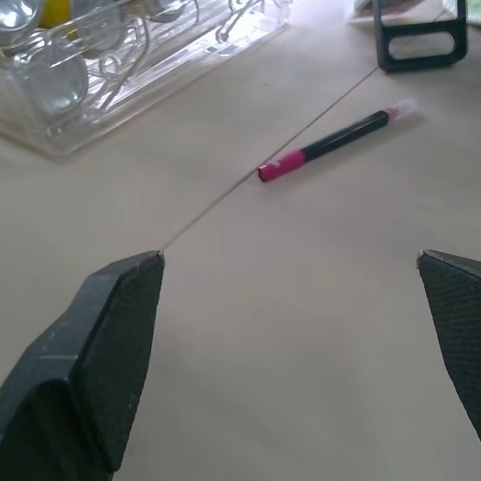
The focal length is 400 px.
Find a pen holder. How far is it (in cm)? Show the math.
Location: (454, 27)
Endpoints: (375, 36), (466, 33)
Size in the image = √((466 - 375)² + (36 - 33)²) = 91 px
Real size ≈ 7.8 cm
Distance = focal length · real size / size in the image = 400 · 7.8 / 91 = 34.3 cm
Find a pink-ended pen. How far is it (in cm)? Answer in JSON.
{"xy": [385, 117], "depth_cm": 28.4}
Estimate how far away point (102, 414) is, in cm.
6.3
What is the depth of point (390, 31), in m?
0.33
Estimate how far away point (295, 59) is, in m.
0.38
